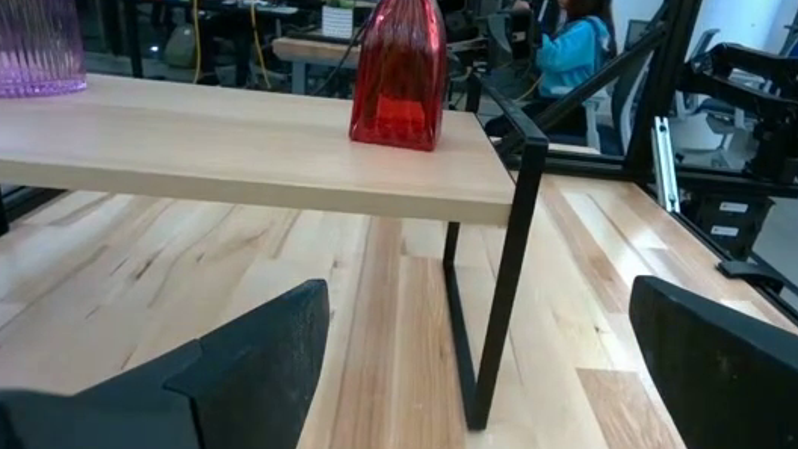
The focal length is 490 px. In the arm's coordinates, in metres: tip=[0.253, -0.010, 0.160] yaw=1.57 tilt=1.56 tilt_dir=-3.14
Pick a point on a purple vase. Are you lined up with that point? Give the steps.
Purple vase: pixel (18, 49)
Spot straight below the gripper: below the image
Error right in the image ≈ -0.269 m
Error up in the image ≈ 0.210 m
Image right, in the arm's axes = (cos(yaw), sin(yaw)) = (cos(1.57), sin(1.57)) = (0.001, 1.000)
Image up, in the arm's axes = (-sin(yaw), cos(yaw)) = (-1.000, 0.001)
Move = error right · image right + error up · image up = -0.269 · (0.001, 1.000) + 0.210 · (-1.000, 0.001) = (-0.210, -0.269) m
Goal = tip + move = (0.253, -0.010) + (-0.210, -0.269) = (0.043, -0.279) m
Length of the move = √((-0.210)² + (-0.269)²) = 0.341 m
Lined up (within 0.02 m)? 0.341 ≥ 0.02, so no
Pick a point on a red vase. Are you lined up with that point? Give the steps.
Red vase: pixel (401, 74)
Spot straight below the gripper: below the image
Error right in the image ≈ -0.038 m
Error up in the image ≈ 0.199 m
Image right, in the arm's axes = (cos(yaw), sin(yaw)) = (cos(1.57), sin(1.57)) = (0.001, 1.000)
Image up, in the arm's axes = (-sin(yaw), cos(yaw)) = (-1.000, 0.001)
Move = error right · image right + error up · image up = -0.038 · (0.001, 1.000) + 0.199 · (-1.000, 0.001) = (-0.199, -0.038) m
Goal = tip + move = (0.253, -0.010) + (-0.199, -0.038) = (0.054, -0.048) m
Length of the move = √((-0.199)² + (-0.038)²) = 0.203 m
Lined up (within 0.02 m)? 0.203 ≥ 0.02, so no
